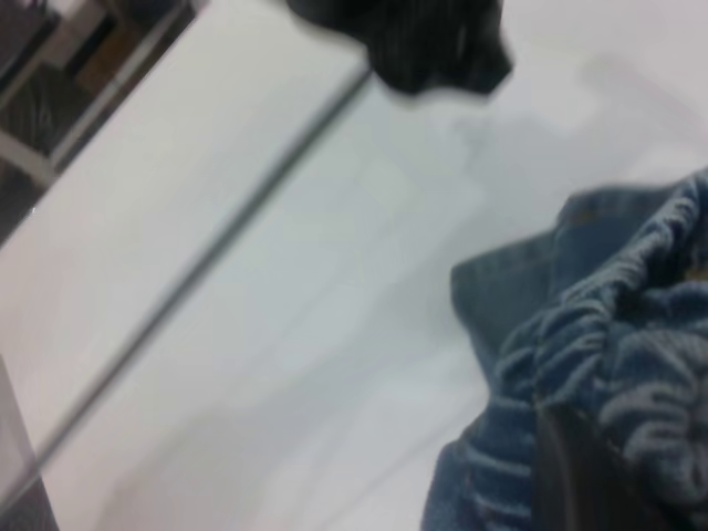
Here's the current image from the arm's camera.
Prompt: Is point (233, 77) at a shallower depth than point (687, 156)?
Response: No.

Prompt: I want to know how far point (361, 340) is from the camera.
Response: 42.2 cm.

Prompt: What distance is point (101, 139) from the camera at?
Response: 75.4 cm.

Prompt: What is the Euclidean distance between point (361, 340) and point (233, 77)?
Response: 35.2 cm.

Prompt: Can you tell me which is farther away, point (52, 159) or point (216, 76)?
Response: Point (52, 159).

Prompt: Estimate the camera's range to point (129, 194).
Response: 66.8 cm.

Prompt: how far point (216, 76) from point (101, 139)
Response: 16.9 cm.

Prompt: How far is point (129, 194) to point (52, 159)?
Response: 82.3 cm.

